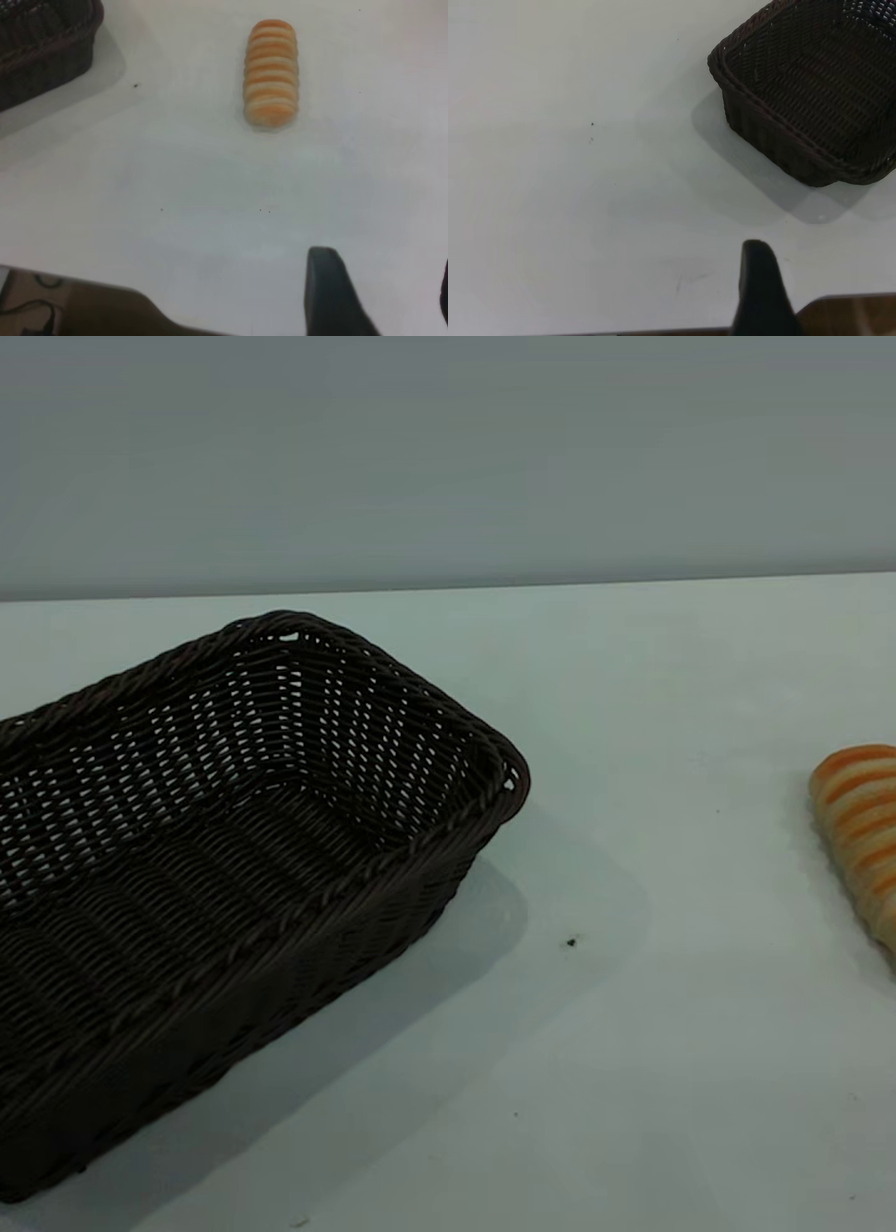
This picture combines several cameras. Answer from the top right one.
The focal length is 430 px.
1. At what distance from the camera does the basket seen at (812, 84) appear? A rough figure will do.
51 cm
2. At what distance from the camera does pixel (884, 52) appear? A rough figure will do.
52 cm
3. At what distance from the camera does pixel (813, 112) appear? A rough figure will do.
49 cm
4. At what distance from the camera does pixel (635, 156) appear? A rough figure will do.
48 cm
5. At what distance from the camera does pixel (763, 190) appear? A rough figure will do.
46 cm
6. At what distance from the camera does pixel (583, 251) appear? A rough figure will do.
43 cm
